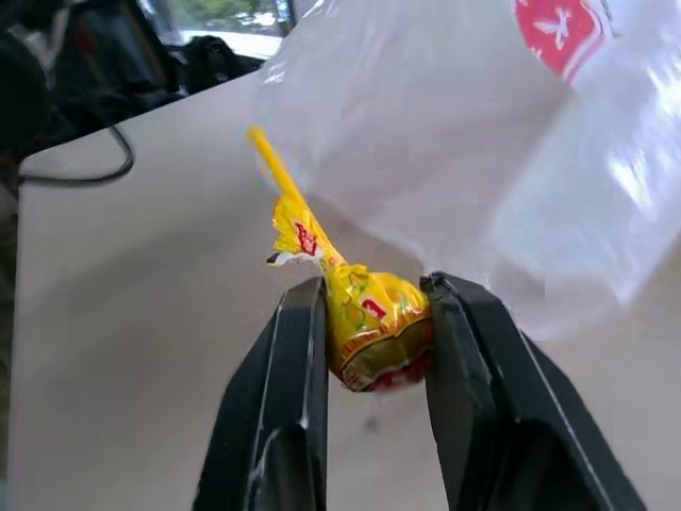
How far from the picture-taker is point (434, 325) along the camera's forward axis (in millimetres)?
81

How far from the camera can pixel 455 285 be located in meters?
0.08

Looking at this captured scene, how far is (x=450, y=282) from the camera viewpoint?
86 mm

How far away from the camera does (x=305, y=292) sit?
84 millimetres

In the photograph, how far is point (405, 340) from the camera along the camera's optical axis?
8.0cm

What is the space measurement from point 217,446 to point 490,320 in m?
0.05

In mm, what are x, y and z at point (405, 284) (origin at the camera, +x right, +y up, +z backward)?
(15, -6, -88)

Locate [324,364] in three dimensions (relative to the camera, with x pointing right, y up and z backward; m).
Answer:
(-0.002, -0.019, -0.071)

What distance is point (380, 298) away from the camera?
0.273 feet

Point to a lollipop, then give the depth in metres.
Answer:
(367, 324), 0.080 metres

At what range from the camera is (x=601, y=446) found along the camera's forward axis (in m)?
0.06

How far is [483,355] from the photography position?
0.07 meters
